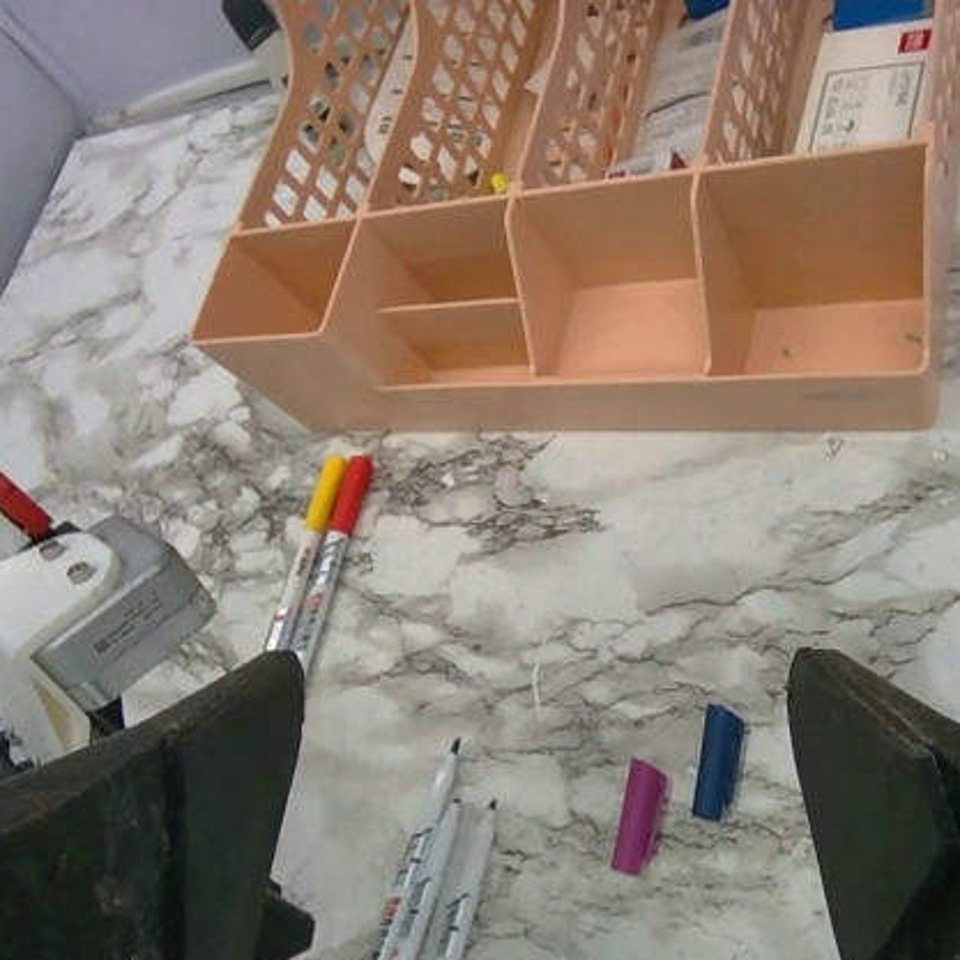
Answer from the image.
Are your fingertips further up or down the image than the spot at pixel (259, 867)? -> up
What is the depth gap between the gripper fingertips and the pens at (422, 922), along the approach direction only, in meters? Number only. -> 0.037
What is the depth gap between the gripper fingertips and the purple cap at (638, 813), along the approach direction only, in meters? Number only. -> 0.060
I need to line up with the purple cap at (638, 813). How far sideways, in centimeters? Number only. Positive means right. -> 2.7
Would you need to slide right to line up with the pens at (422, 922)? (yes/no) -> no
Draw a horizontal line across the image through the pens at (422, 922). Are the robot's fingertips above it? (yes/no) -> yes
